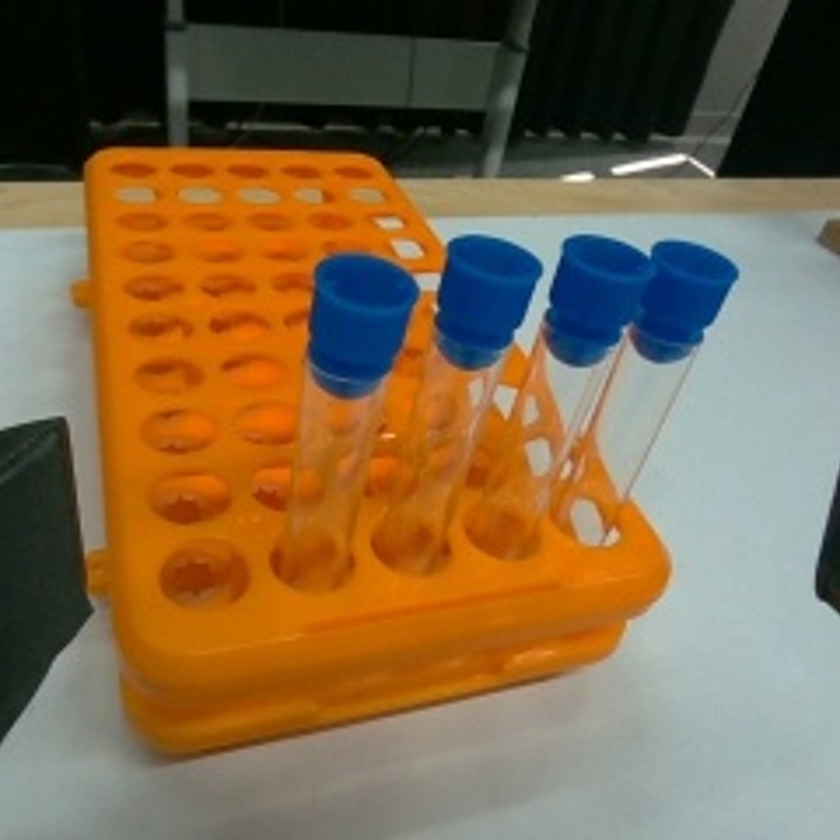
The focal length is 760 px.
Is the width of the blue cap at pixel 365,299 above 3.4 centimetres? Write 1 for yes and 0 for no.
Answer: 0
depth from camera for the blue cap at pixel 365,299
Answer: I'd estimate 4.7 inches.
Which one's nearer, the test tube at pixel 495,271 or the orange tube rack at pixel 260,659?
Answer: It's the test tube.
